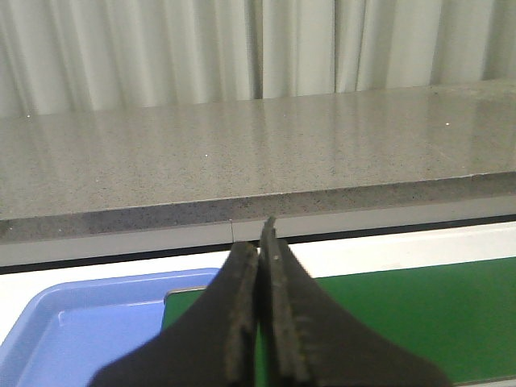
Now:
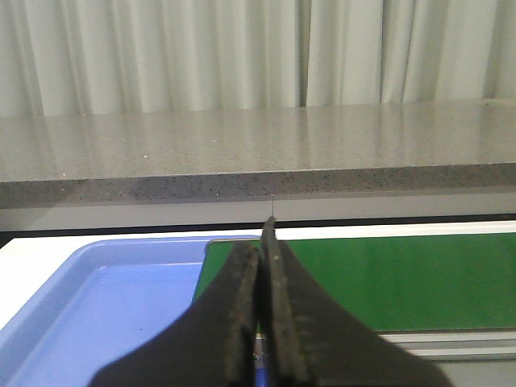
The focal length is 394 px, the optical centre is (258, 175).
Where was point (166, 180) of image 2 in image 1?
[121, 212]
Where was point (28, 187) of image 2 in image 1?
out of view
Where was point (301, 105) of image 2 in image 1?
[258, 97]
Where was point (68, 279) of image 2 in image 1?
[27, 335]
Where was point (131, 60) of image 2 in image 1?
[75, 57]
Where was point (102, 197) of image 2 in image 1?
[55, 233]
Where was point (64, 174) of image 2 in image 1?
[10, 211]
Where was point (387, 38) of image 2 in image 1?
[340, 28]
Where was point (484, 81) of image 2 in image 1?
[434, 67]
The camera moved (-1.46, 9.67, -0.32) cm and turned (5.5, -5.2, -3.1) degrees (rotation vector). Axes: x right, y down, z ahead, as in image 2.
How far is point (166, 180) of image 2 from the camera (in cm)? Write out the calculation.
In image 1: (121, 212)
Lens distortion: small
Corrected for the turn = (121, 212) rotated by (-5.5, 5.2, 3.1) degrees = (156, 243)
Disparity in y = 243 - 180 = 63 px
Pixels from centre = 243 - 175 = 68 px
Depth = (focal length × move down - pixels from centre × move ahead) / disparity = (394 × 9.67 - 68 × (-0.32)) / 63 = (3809.98 - (-21.76)) / 63 = 3831.74 / 63 = 60.8 cm
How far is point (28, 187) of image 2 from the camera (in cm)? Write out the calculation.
In image 1: out of view, so can't triangulate
Depth ≈ 61.4 cm
